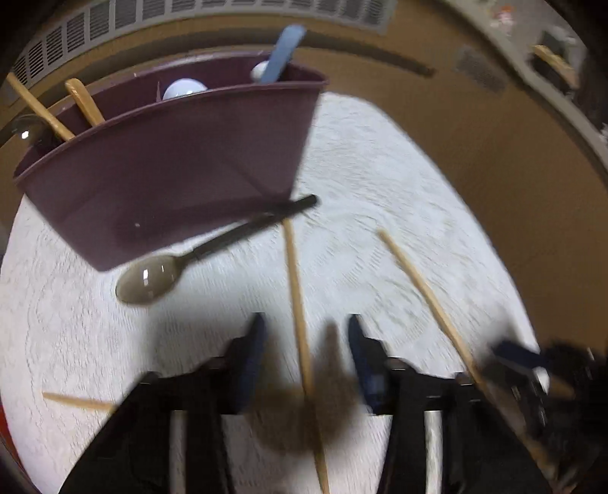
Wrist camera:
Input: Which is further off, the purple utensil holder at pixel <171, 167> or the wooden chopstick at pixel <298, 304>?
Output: the wooden chopstick
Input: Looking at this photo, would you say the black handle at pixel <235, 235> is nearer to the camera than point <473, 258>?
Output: yes
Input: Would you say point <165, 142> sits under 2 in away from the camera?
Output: no
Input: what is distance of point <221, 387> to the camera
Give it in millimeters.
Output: approximately 69 mm
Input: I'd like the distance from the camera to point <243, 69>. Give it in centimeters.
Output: approximately 12.5 cm
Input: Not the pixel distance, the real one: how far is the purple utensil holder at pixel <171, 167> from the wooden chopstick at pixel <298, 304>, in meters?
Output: approximately 0.110 m
